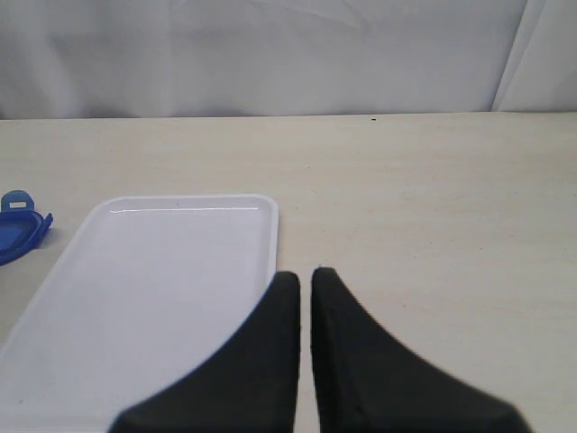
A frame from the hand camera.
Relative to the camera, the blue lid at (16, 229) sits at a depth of 47 centimeters.
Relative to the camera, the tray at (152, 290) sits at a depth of 40 centimeters.
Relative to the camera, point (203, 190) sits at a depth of 54 centimeters.
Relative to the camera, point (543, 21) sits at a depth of 60 centimeters.
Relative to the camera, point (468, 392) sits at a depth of 6 centimeters.
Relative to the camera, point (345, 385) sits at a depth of 6 centimeters.
